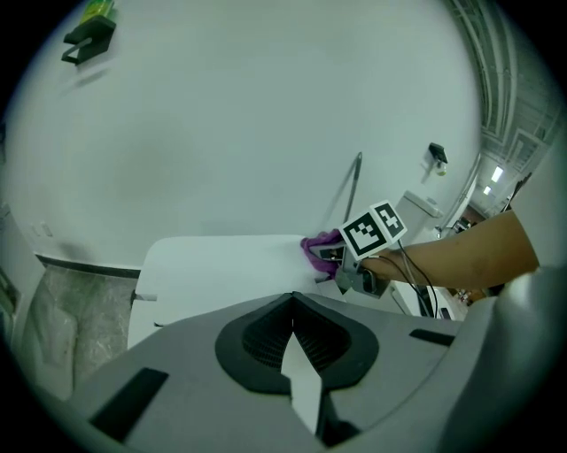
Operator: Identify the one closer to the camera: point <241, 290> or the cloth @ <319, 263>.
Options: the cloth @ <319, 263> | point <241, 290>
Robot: point <241, 290>
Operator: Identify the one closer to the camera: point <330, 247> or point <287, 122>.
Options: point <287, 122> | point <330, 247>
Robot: point <330, 247>
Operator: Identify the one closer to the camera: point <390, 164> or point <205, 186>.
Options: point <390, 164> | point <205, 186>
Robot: point <205, 186>
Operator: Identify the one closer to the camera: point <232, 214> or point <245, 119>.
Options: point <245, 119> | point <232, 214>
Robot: point <245, 119>
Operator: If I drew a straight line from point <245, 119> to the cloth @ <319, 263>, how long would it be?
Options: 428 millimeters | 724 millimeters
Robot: 428 millimeters
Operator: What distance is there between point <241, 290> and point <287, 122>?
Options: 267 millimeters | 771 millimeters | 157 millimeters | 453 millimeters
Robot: 453 millimeters
